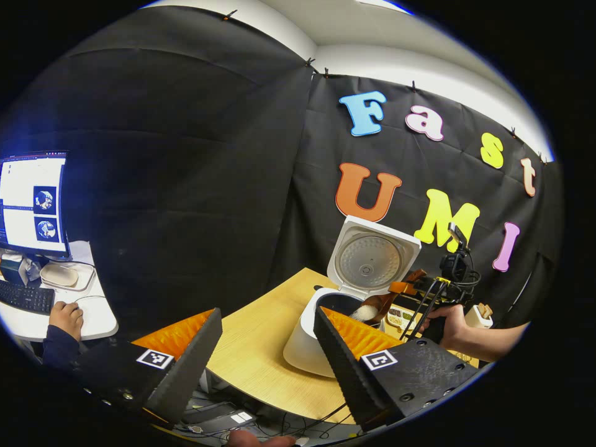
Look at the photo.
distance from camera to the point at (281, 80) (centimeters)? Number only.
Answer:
72.0
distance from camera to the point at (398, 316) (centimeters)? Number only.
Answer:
64.6
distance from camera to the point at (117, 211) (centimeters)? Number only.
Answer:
42.4
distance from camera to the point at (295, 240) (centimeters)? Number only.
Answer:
102.8
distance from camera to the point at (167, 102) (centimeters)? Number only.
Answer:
41.6
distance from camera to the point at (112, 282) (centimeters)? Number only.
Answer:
44.3
